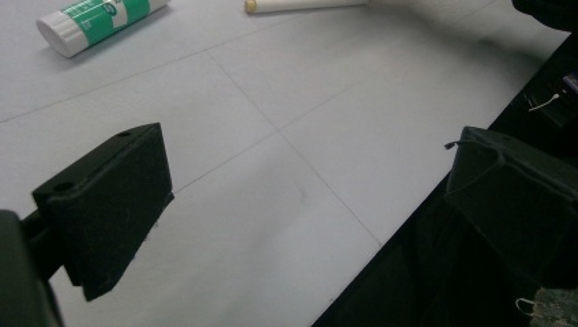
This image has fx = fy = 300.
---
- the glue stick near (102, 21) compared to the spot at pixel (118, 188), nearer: The spot at pixel (118, 188).
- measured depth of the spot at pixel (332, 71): 0.266m.
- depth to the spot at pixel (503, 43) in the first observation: 0.375m.
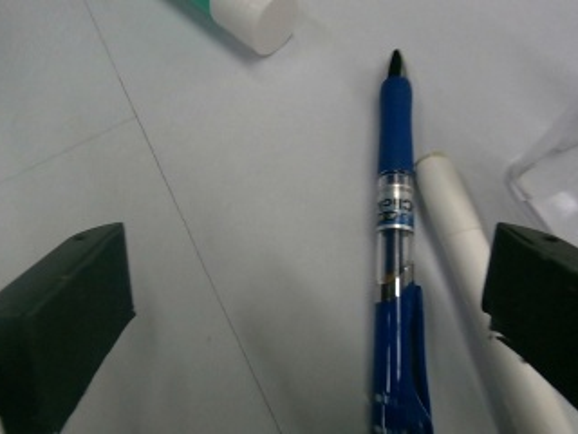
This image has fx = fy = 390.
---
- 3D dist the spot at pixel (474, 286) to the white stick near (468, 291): 0.002m.
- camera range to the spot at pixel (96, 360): 0.074m.
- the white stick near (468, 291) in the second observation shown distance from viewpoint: 0.118m.
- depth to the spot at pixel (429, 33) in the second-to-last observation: 0.340m.
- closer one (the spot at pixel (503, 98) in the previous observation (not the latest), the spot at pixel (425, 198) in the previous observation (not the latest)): The spot at pixel (425, 198) in the previous observation (not the latest).
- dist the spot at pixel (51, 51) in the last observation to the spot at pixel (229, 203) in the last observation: 0.115m.
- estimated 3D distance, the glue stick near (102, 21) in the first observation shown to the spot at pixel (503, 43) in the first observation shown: 0.442m.
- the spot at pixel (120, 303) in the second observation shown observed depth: 0.084m.
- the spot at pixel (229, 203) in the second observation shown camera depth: 0.141m.
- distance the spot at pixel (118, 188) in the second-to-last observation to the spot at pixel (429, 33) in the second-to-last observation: 0.373m.
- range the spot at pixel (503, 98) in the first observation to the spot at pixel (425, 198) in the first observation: 0.184m.
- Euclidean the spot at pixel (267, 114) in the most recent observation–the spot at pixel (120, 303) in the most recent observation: 0.095m.
